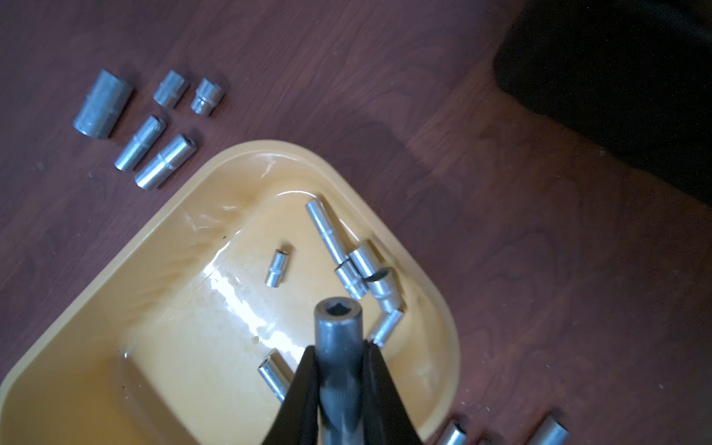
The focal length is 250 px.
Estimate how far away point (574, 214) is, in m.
0.173
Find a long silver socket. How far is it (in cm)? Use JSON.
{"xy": [109, 93], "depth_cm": 18.4}
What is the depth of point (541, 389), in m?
0.177
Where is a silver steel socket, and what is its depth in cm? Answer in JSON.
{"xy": [208, 93], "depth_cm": 18.1}
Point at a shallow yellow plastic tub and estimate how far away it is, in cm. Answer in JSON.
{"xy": [139, 369], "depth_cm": 19.3}
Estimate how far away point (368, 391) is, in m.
0.074
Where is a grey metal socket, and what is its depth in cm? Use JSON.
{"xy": [169, 160], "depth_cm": 18.3}
